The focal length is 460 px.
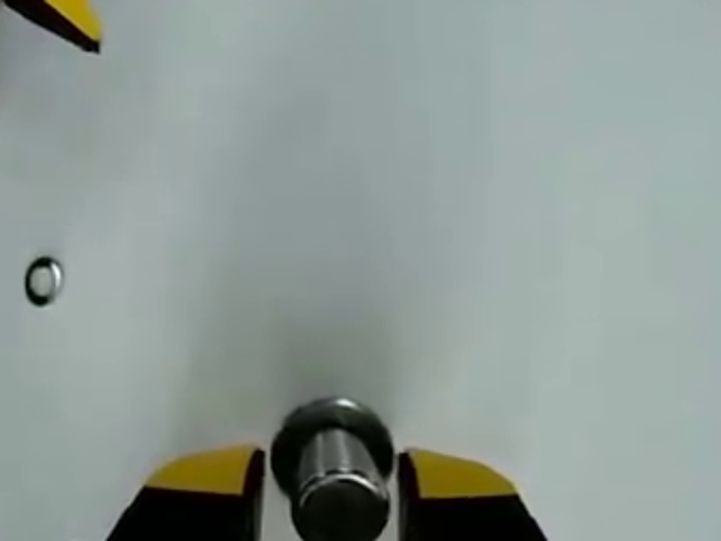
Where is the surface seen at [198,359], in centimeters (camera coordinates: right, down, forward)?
(-5.2, 3.0, 14.0)

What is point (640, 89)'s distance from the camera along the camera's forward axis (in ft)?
0.588

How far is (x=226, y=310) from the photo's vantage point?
0.144m

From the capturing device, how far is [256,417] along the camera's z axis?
13.8 cm

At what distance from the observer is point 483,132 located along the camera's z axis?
16.5 centimetres

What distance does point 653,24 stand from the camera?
19.2cm

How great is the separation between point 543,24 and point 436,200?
11.3 cm

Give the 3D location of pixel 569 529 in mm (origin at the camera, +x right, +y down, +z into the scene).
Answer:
(80, 95, 137)

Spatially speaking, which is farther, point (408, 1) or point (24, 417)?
point (408, 1)

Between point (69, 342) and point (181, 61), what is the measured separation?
4.73 inches

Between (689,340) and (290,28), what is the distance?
21.4 centimetres

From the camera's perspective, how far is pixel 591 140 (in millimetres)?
169

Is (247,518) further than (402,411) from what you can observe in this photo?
No

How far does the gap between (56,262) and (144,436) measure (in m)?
0.072

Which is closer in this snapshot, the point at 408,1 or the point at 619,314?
the point at 619,314

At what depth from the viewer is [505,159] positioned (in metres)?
0.163

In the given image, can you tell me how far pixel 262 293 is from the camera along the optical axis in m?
0.146
